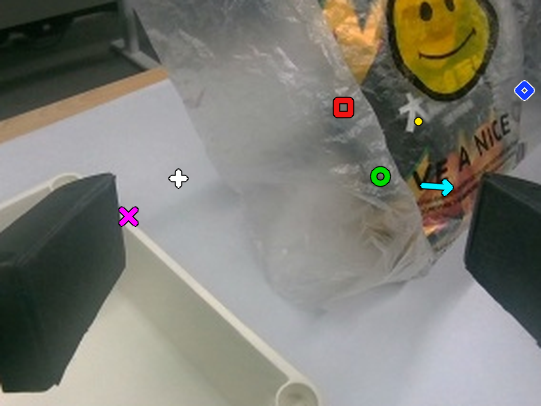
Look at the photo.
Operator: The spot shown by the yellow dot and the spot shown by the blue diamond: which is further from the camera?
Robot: The spot shown by the blue diamond
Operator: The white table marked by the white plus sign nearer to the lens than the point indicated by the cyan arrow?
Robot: Nope
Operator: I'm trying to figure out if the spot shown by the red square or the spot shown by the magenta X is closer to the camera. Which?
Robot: The spot shown by the red square
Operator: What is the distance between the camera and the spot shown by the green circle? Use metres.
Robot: 0.201m
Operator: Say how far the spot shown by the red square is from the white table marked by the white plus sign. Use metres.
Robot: 0.213m
